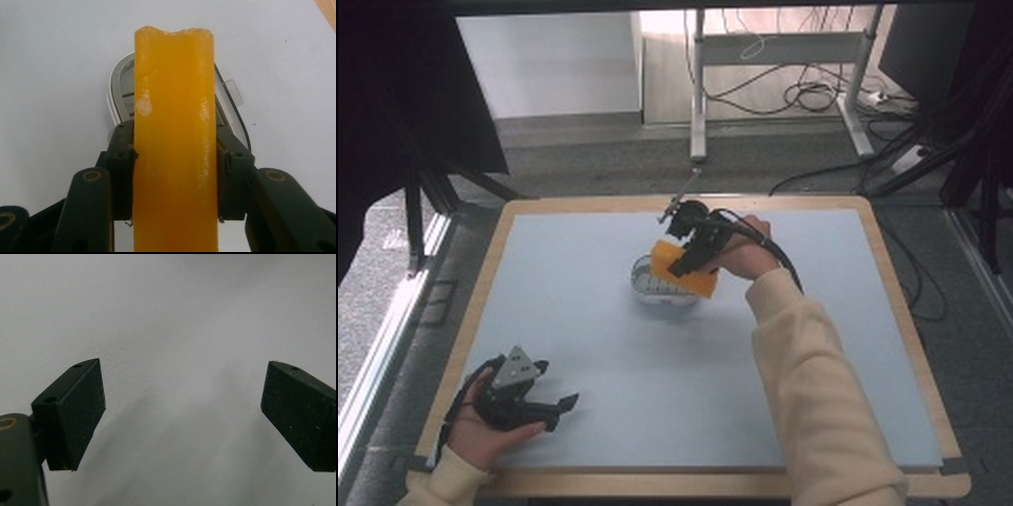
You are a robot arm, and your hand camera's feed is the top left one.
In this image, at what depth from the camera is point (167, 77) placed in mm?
87

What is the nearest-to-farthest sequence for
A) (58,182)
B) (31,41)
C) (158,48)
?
(158,48) → (58,182) → (31,41)

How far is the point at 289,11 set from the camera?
26.0 centimetres

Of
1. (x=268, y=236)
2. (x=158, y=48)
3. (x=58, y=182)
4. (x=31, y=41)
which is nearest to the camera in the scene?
(x=268, y=236)

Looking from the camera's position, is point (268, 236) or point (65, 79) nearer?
point (268, 236)

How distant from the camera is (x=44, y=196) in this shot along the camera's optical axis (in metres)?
0.199

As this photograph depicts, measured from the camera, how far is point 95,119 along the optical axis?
216 mm

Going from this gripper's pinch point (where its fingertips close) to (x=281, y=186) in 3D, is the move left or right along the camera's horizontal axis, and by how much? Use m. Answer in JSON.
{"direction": "right", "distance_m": 0.033}

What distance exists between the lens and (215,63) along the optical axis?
0.240m

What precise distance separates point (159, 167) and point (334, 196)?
8.67 inches

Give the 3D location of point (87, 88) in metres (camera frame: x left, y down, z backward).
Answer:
(0.080, -0.037, -0.221)

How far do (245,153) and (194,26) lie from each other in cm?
20.1

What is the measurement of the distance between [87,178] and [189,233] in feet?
0.136

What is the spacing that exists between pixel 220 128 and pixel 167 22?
0.182 metres

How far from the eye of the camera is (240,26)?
25.0cm

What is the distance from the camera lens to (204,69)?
0.289 feet

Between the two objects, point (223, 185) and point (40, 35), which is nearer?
point (223, 185)

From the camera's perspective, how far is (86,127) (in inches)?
8.42

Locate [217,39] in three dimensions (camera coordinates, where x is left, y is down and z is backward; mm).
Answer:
(-52, -91, -245)

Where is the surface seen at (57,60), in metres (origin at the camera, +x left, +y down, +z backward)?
(0.113, -0.067, -0.223)

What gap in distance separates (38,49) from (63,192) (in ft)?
0.478

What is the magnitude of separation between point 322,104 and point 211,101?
0.210m

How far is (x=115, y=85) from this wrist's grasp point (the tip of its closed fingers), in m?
0.085

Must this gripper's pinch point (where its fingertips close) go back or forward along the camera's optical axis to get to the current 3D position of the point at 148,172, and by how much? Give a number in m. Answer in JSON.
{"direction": "back", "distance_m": 0.030}

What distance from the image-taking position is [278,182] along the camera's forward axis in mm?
69

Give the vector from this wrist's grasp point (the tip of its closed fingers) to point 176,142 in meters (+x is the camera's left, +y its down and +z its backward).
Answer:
(-0.003, 0.000, 0.028)

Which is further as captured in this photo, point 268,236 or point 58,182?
point 58,182
